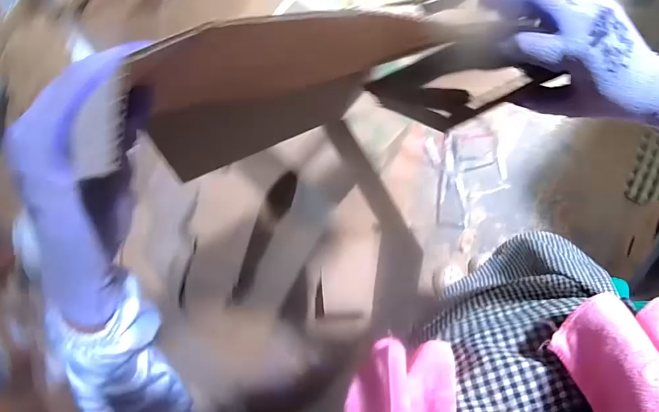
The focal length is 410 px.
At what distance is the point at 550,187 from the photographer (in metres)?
1.323

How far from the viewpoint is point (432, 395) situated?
0.268 metres

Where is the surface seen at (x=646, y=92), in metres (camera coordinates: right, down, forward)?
(0.217, -0.074, 0.210)

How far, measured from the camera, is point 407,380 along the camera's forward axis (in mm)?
279

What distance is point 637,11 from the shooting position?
1167mm

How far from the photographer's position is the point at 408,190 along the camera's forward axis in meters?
1.454

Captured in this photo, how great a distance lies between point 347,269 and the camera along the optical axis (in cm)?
143.7

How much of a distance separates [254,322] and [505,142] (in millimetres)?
1088

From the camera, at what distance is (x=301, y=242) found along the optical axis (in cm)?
136.0

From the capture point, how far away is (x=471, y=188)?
4.536 feet

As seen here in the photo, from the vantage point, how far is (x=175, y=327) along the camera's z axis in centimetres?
140.0

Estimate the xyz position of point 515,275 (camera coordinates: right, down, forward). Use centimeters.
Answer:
(32.9, 13.3, 67.3)

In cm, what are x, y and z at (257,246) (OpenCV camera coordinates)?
(-23.7, 13.3, 132.2)

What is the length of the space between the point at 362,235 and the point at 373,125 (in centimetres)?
57.5
